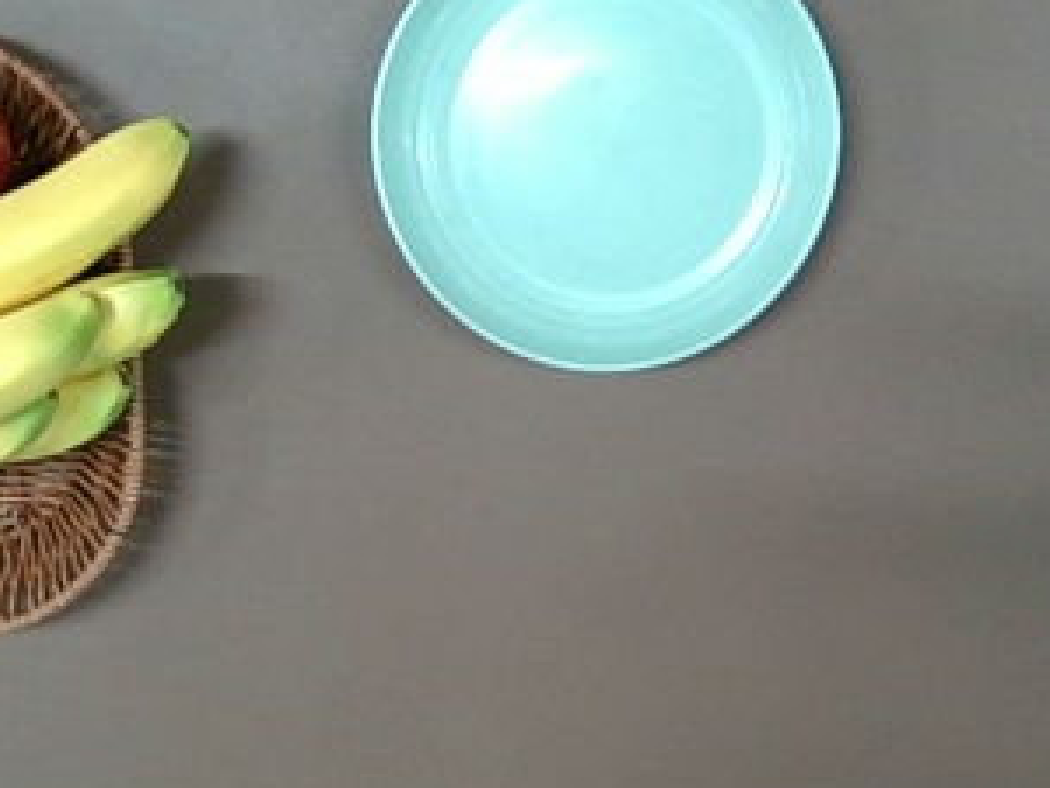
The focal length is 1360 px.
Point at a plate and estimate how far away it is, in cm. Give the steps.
Position in the image: (603, 89)
Edge pixels: (372, 133), (838, 133)
Size in the image = 838 − 372 = 466 px
True size ≈ 19.7 cm
Distance = focal length × true size / size in the image = 1360 × 19.7 / 466 = 57.5 cm
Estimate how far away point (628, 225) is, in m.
0.597
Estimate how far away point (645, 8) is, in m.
0.580
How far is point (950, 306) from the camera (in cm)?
60.0
